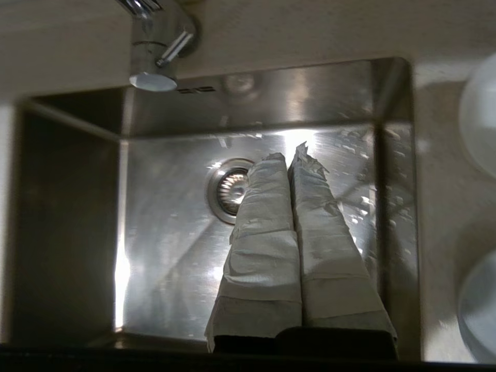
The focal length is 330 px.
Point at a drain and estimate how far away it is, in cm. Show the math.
Pixel: (229, 179)
Endpoints: (216, 215), (236, 158)
Size in the image = sqrt((236 - 216)**2 + (215 - 158)**2) = 60 px
True size ~ 10.7 cm
Distance from the camera = focal length * true size / size in the image = 330 * 10.7 / 60 = 58.8 cm
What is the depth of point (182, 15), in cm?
33.8
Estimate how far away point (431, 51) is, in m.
0.319
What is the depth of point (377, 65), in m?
0.344
